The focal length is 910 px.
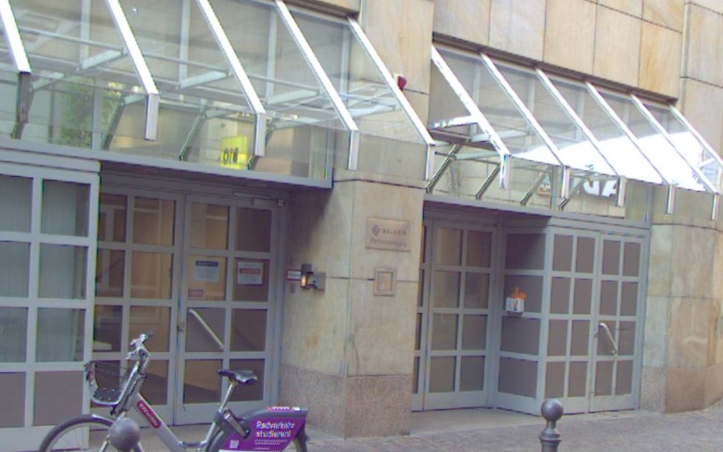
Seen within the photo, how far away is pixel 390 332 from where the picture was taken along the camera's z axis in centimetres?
894

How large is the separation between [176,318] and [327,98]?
8.85 feet

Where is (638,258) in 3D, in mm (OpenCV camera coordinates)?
(3617, 432, 12188)

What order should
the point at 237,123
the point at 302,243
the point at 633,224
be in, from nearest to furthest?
the point at 237,123 → the point at 302,243 → the point at 633,224

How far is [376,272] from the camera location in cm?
878

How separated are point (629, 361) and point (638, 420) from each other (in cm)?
164

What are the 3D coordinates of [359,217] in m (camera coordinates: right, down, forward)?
(-0.02, -0.07, 8.83)

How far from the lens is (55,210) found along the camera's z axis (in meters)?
7.38

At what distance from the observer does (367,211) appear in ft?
28.8

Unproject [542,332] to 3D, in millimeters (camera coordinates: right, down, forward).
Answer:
(2168, 1226, 10996)

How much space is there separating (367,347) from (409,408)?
1.96m

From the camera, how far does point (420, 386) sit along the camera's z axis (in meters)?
10.7

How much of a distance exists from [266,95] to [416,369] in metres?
3.98

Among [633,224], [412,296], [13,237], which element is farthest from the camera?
[633,224]

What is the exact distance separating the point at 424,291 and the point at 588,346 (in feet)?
7.66

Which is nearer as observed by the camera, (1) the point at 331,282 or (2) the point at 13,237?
(2) the point at 13,237

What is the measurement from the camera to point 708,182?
10648 millimetres

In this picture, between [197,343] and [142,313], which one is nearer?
[197,343]

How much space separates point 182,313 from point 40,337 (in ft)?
5.80

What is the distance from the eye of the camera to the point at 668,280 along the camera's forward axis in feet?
39.3

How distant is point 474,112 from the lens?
9.52 metres

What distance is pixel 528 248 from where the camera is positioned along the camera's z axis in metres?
11.1
